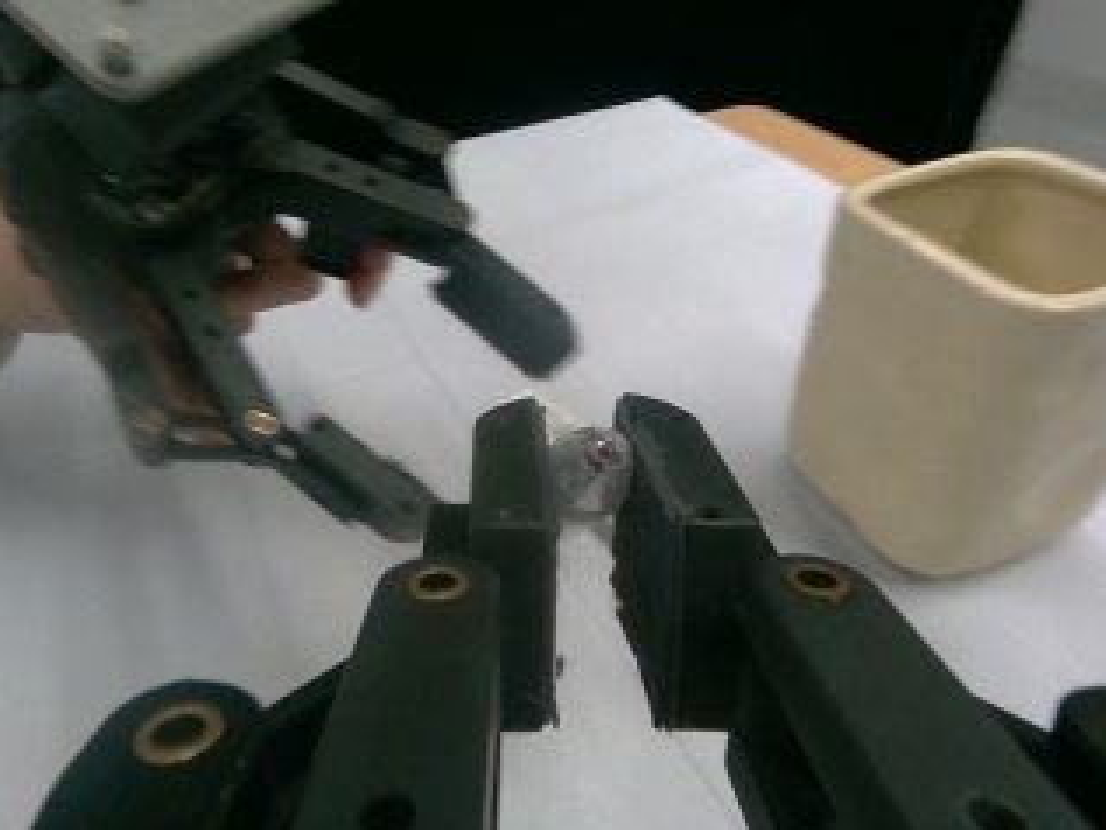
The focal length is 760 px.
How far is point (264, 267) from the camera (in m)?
0.223
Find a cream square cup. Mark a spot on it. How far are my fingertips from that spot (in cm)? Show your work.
Where the fingertips would meet: at (573, 463), depth ≈ 11.2 cm
Cream square cup: at (1013, 323), depth ≈ 18.0 cm
Forward = object depth - fingertip depth = 18.0 - 11.2 = 6.8 cm
Right of the fingertips ≈ 11.0 cm
Down from the fingertips ≈ -2.9 cm
Total distance = sqrt(forward^2 + right^2 + down^2) = sqrt(6.8^2 + 11.0^2 + (-2.9)^2) = 13.3 cm
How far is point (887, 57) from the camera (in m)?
1.228
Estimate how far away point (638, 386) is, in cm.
33.2
